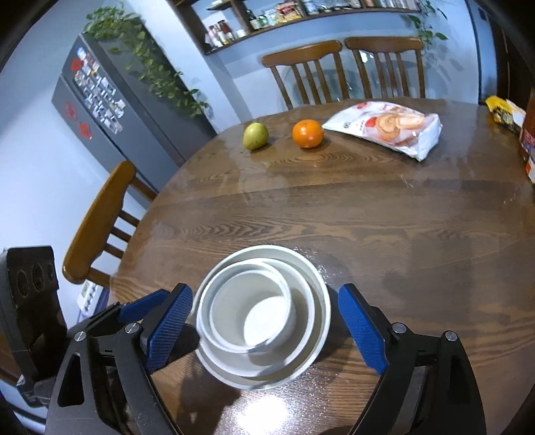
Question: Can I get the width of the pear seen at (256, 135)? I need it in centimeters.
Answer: 5.7

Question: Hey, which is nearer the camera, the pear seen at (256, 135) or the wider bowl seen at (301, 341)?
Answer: wider bowl

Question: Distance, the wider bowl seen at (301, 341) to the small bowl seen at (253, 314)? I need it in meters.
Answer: 0.084

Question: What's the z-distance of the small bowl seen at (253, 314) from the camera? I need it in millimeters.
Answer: 213

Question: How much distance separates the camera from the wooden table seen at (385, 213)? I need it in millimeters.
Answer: 231

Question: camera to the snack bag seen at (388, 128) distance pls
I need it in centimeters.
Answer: 25.3

